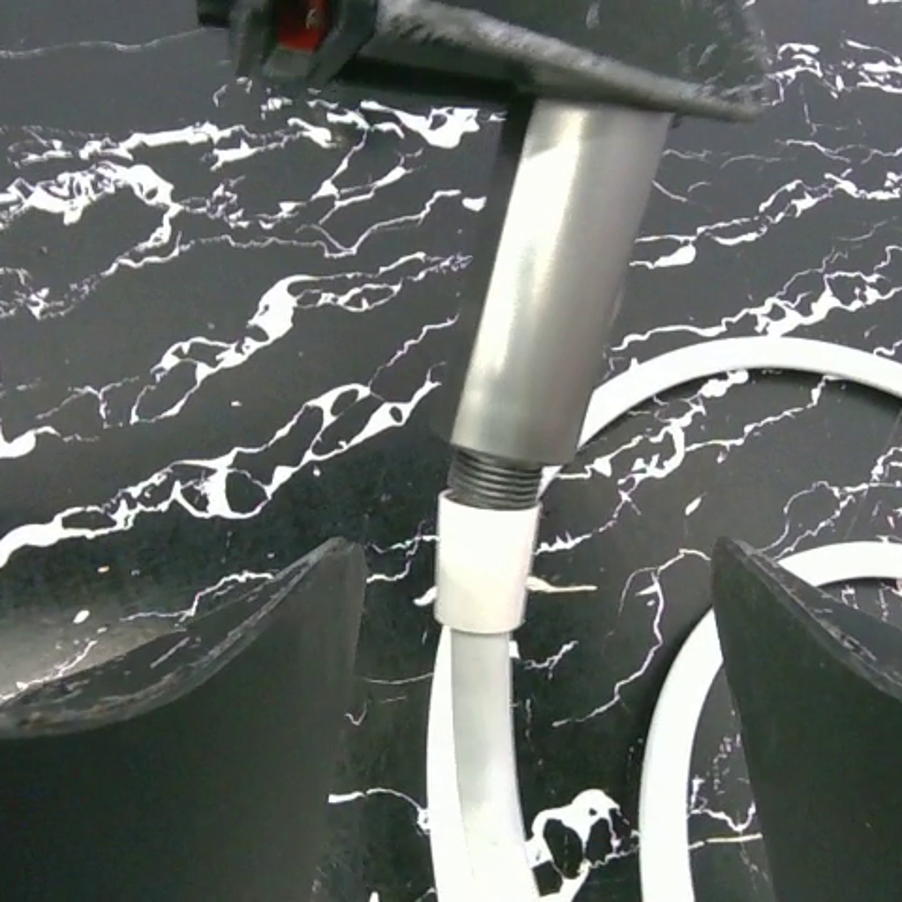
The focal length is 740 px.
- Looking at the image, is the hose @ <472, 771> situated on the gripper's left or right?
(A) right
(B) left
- (B)
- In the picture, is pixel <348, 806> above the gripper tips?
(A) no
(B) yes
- (A)
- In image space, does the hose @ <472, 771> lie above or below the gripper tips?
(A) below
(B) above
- (A)
